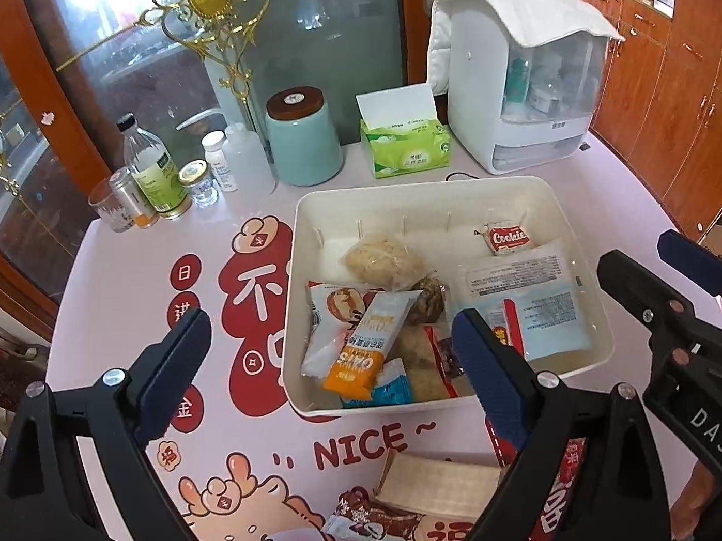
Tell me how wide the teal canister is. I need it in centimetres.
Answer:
Approximately 9.8 centimeters
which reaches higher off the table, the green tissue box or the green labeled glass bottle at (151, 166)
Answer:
The green labeled glass bottle
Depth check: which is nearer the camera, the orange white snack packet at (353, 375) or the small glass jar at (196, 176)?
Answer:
The orange white snack packet
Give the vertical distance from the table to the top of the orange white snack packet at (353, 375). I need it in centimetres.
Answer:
Approximately 7.0 centimeters
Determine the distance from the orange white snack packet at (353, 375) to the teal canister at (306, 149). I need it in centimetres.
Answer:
Approximately 31.1 centimeters
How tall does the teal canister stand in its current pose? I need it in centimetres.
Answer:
Approximately 13.2 centimeters
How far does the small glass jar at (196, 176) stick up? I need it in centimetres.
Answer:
Approximately 6.3 centimeters
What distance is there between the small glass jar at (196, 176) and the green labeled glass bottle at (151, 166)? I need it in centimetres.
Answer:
Approximately 7.5 centimeters
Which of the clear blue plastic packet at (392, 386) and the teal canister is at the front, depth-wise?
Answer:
The clear blue plastic packet
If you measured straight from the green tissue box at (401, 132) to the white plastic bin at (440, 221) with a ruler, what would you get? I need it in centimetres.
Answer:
Approximately 15.1 centimeters
